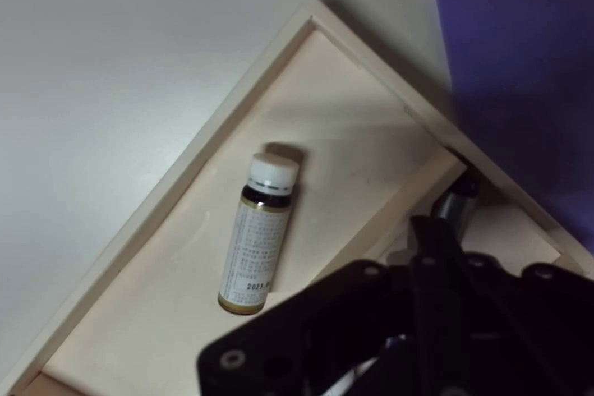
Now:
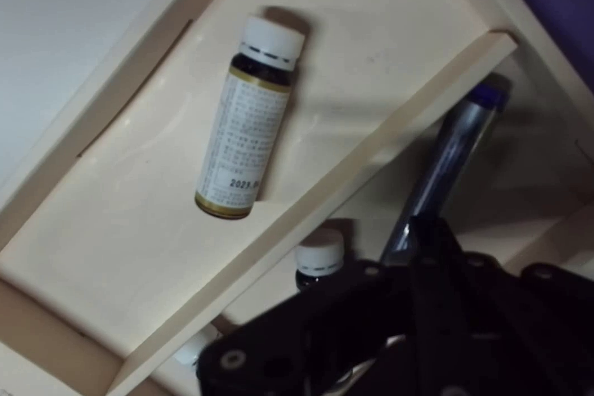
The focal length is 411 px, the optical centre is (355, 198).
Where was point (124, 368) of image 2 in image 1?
out of view
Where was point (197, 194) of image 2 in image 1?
[220, 296]
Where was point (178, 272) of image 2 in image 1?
hidden
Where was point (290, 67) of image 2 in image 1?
[289, 192]
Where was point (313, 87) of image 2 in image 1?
[309, 198]
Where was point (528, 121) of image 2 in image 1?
[488, 209]
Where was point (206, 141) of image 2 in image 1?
[223, 249]
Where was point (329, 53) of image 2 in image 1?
[319, 172]
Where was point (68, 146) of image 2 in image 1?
[113, 267]
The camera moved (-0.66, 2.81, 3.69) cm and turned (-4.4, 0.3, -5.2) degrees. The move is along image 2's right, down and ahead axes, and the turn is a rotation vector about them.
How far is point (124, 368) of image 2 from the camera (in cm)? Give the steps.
In image 1: out of view, so can't triangulate
Estimated depth ≈ 21.2 cm
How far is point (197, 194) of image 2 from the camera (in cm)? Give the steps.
In image 1: (220, 296)
Lens distortion: small
With the camera's turn undone = (220, 296) rotated by (4.4, -0.3, 5.2) degrees = (213, 251)
Disparity in y = 251 − 194 = 57 px
Pixels from centre = 251 − 198 = 53 px
Depth = (focal length × move down − pixels from centre × move ahead) ÷ disparity = (411 × 2.81 − 53 × 3.69) ÷ 57 = (1154.91 − 195.57) ÷ 57 = 959.34 ÷ 57 = 16.8 cm
